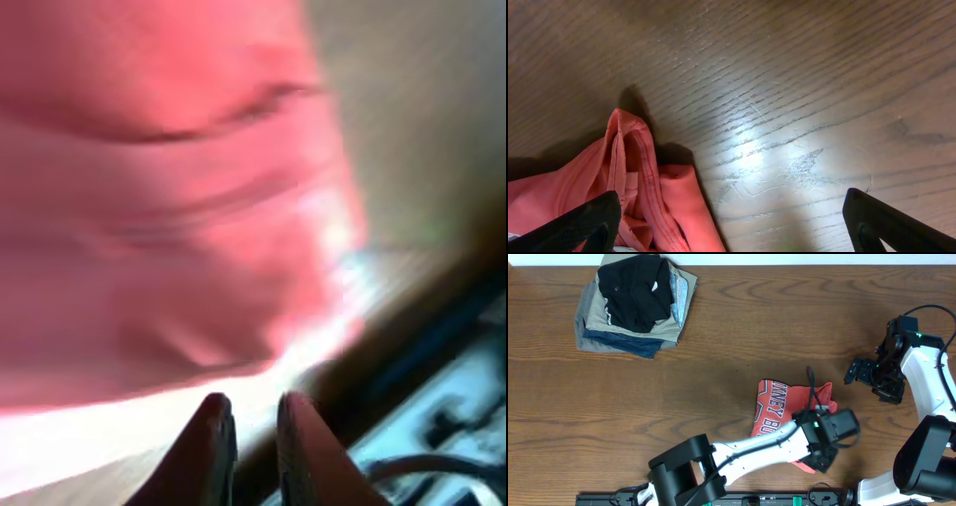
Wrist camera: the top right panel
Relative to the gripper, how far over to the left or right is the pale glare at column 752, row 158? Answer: right 1.8 centimeters
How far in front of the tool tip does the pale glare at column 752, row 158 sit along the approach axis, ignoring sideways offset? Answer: approx. 8.4 centimeters
